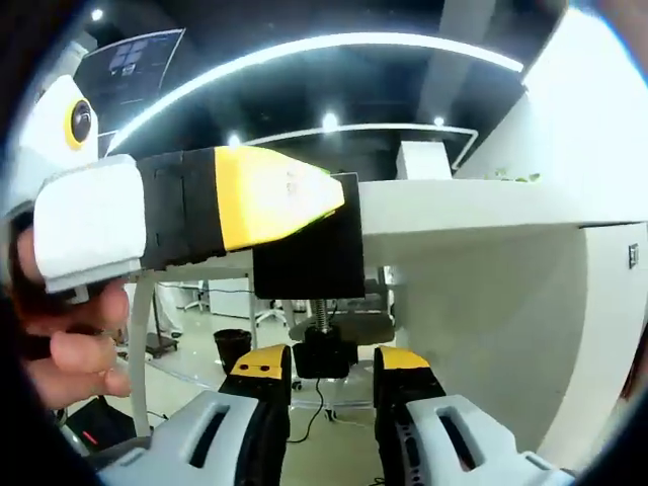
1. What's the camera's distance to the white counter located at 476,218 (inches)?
Estimated at 3.4 inches.
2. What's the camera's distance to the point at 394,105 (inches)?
Estimated at 100.9 inches.
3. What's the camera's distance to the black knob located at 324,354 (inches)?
Estimated at 3.8 inches.
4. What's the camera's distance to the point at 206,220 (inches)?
Estimated at 1.8 inches.
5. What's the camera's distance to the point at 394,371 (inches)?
Estimated at 3.0 inches.
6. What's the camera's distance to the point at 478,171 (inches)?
Estimated at 116.4 inches.
